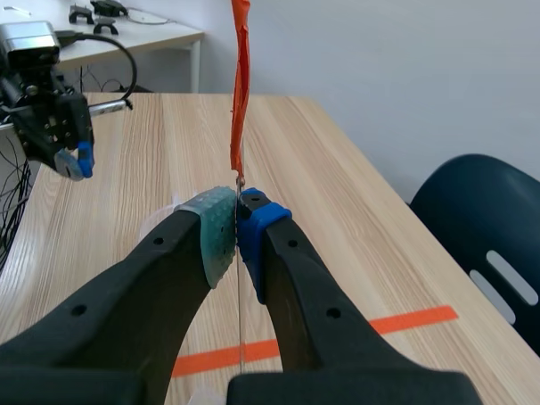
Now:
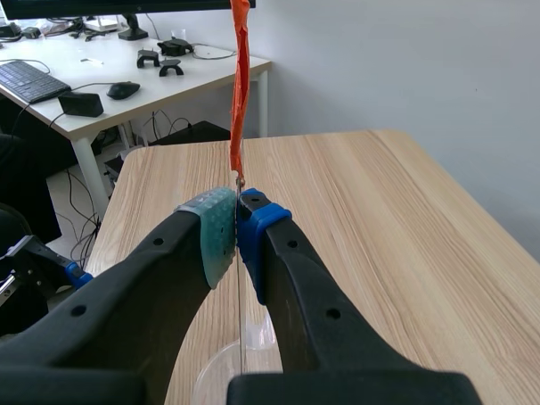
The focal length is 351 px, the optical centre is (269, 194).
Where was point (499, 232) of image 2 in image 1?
[370, 168]
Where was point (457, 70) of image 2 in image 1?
[357, 53]
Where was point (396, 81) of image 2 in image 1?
[310, 58]
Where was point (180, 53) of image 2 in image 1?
[114, 15]
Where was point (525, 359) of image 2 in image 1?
[370, 238]
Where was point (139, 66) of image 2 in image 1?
[71, 21]
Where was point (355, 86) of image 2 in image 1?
[278, 60]
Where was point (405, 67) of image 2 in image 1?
[318, 46]
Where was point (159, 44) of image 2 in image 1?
[92, 2]
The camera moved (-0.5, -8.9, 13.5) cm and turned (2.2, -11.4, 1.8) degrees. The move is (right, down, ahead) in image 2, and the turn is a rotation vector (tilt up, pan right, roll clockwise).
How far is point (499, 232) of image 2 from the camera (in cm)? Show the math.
Match in image 1: (370, 168)
Lens distortion: small
Corrected for the turn = (370, 168) rotated by (-2.2, 11.4, -1.8) degrees = (450, 175)
Parallax in y = 175 − 232 = -57 px
Pixels from centre = 175 − 194 = -19 px
Depth = (focal length × move down − pixels from centre × move ahead) ÷ parallax = (351 × (-8.9) − (-19) × 13.5) ÷ (-57) = (-3123.9 − (-256.5)) ÷ (-57) = -2867.4 ÷ (-57) = 50.3 cm
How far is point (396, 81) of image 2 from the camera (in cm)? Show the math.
Match in image 1: (310, 58)
Lens distortion: small
Corrected for the turn = (310, 58) rotated by (-2.2, 11.4, -1.8) degrees = (378, 65)
Parallax in x = 378 − 396 = -18 px
Pixels from centre = 378 − 269 = 109 px
Depth = (focal length × move right − pixels from centre × move ahead) ÷ parallax = (351 × (-0.5) − 109 × 13.5) ÷ (-18) = (-175.5 − 1471.5) ÷ (-18) = -1647 ÷ (-18) = 91.5 cm
